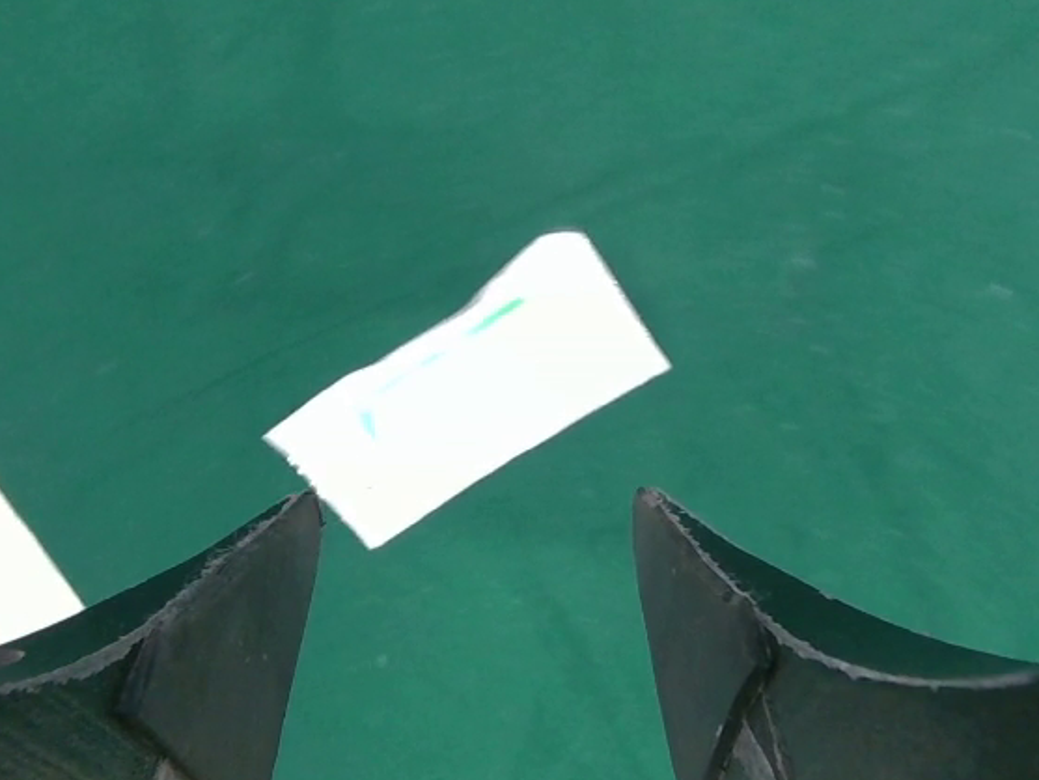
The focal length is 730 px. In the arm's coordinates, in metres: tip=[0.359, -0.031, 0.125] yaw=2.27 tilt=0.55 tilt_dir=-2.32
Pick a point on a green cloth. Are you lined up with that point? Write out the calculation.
Green cloth: pixel (221, 161)
Spot straight below the gripper: (513, 361)
Gap right in the image ≈ -0.095 m
Gap up in the image ≈ 0.066 m
Image right, in the arm's axes = (cos(yaw), sin(yaw)) = (cos(2.27), sin(2.27)) = (-0.644, 0.765)
Image up, in the arm's axes = (-sin(yaw), cos(yaw)) = (-0.765, -0.644)
Move = gap right × image right + gap up × image up = -0.095 × (-0.644, 0.765) + 0.066 × (-0.765, -0.644) = (0.011, -0.115) m
New position = tip + move = (0.359, -0.031) + (0.011, -0.115) = (0.370, -0.146) m
Length of the move = √(0.011² + (-0.115)²) = 0.116 m
Lined up (within 0.02 m)? 0.116 ≥ 0.02, so no
